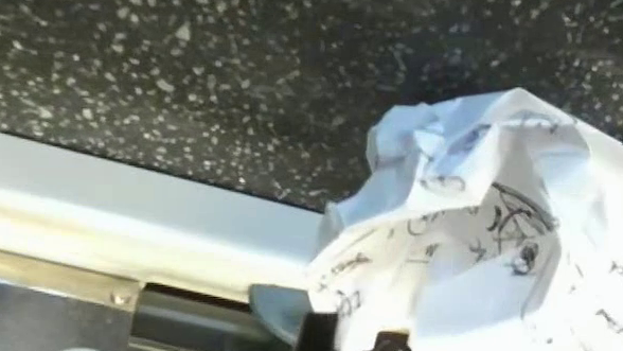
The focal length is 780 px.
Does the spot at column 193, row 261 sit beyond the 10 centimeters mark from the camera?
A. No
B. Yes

B

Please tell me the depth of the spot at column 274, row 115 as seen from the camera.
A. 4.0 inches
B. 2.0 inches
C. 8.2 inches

C

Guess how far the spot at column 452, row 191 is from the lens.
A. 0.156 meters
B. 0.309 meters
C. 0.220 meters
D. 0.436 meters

A

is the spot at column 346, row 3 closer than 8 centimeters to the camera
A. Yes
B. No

B

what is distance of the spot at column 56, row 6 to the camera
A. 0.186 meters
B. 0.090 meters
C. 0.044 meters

A

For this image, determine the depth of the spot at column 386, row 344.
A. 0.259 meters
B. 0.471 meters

A

